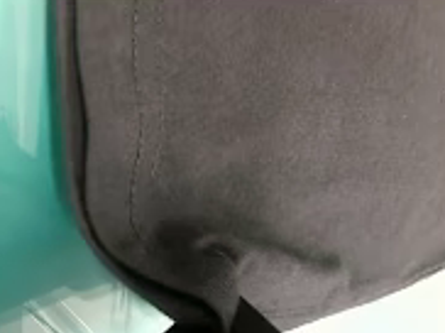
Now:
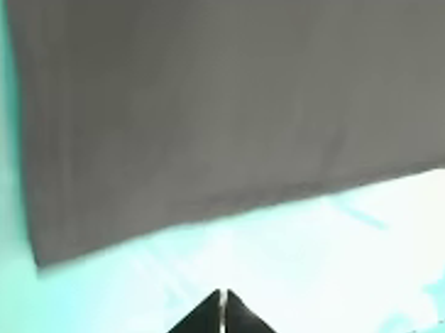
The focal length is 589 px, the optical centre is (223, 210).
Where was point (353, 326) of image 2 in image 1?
out of view
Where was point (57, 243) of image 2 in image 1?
out of view
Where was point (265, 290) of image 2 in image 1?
out of view
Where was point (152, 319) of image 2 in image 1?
out of view
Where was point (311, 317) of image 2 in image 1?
out of view
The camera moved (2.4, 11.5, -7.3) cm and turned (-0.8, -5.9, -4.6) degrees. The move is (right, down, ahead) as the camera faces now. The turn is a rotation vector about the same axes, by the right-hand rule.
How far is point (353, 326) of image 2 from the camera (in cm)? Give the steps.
Match in image 1: out of view, so can't triangulate
Depth ~ 46.8 cm
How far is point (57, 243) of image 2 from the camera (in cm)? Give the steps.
Match in image 1: out of view, so can't triangulate
Depth ~ 28.7 cm
